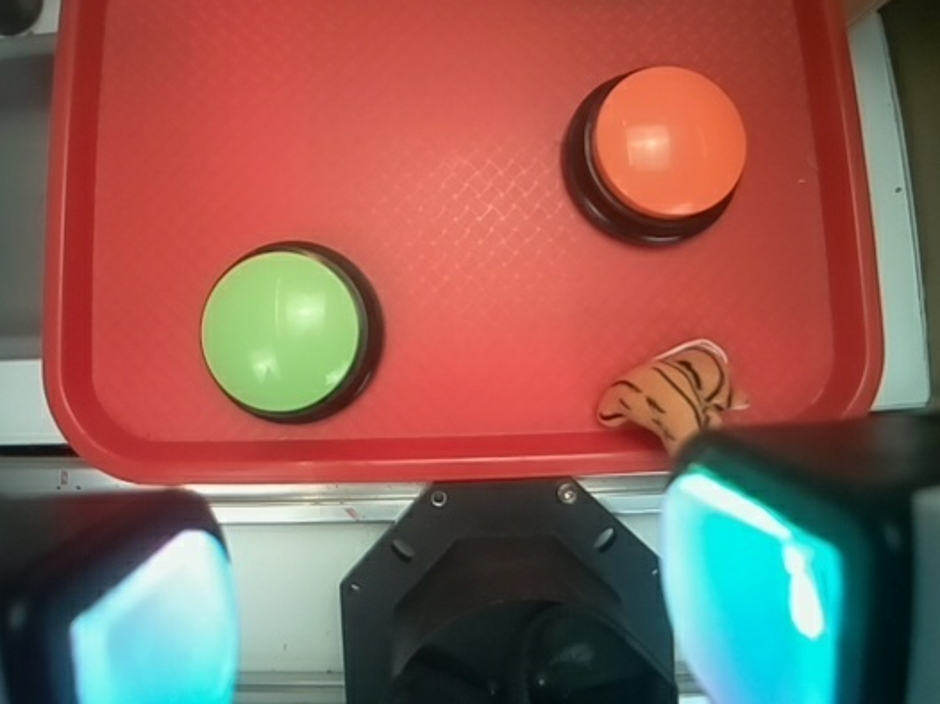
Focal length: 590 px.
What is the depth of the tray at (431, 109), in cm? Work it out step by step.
Real size ≈ 40.3 cm
Opposite edges: (49, 196), (863, 171)
Size in the image = √((863 - 49)² + (196 - 171)²) = 814 px
Distance = focal length × real size / size in the image = 590 × 40.3 / 814 = 29.2 cm
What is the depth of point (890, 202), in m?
0.297
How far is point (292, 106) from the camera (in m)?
0.296
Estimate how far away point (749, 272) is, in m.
0.292
